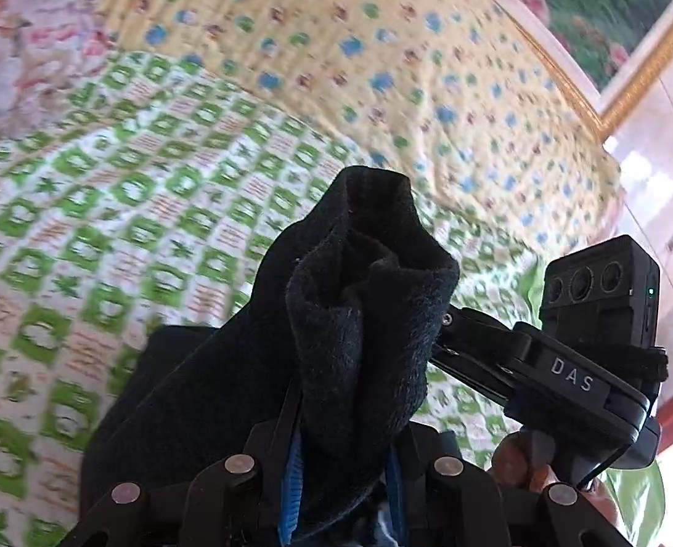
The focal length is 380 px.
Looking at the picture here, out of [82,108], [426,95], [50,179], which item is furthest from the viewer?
[426,95]

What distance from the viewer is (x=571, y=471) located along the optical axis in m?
0.142

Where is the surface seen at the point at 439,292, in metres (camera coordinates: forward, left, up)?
(0.090, -0.025, -0.004)

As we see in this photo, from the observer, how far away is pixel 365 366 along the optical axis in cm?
9.3

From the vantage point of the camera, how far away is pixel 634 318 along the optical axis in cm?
13.9

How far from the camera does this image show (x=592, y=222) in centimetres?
83.7

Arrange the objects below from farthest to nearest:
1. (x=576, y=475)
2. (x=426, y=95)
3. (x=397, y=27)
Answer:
(x=426, y=95), (x=397, y=27), (x=576, y=475)

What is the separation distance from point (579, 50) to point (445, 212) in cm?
62.0

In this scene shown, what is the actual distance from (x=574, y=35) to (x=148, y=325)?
3.492ft

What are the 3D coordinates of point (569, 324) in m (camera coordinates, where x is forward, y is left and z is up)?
(0.187, -0.133, -0.028)

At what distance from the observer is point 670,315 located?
1.421 m

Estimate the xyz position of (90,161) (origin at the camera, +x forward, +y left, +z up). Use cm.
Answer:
(33.1, 26.3, 12.4)

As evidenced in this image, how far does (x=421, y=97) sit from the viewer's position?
0.566 m

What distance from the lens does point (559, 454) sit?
14.9 cm

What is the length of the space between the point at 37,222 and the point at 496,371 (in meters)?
0.353

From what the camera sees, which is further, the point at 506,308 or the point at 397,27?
the point at 506,308

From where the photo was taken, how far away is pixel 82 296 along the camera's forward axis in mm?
246

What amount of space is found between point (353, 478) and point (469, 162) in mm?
678

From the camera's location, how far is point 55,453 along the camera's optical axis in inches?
6.32

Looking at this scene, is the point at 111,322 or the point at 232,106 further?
the point at 232,106

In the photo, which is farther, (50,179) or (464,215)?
(464,215)

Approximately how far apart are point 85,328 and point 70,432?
0.273 feet

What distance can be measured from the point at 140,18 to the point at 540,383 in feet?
2.061
